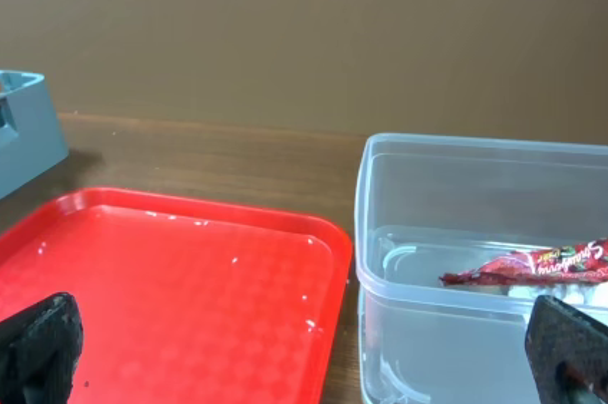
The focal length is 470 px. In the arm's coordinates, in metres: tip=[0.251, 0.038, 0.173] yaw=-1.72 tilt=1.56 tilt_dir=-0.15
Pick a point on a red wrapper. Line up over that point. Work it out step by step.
Red wrapper: at (597, 261)
Where the gripper would land: below the picture
Gap right in the picture ≈ 0.217 m
Gap up in the picture ≈ 0.205 m
Picture right, in the arm's axes = (cos(yaw), sin(yaw)) = (cos(-1.72), sin(-1.72)) = (-0.149, -0.989)
Picture up, in the arm's axes = (-sin(yaw), cos(yaw)) = (0.989, -0.149)
Move = gap right · picture right + gap up · picture up = 0.217 · (-0.149, -0.989) + 0.205 · (0.989, -0.149) = (0.170, -0.245) m
Target = tip + move = (0.251, 0.038) + (0.170, -0.245) = (0.421, -0.207) m
Distance to move = √(0.170² + (-0.245)²) = 0.298 m
Lined up to begin with (within 0.02 m)? 0.298 ≥ 0.02, so no
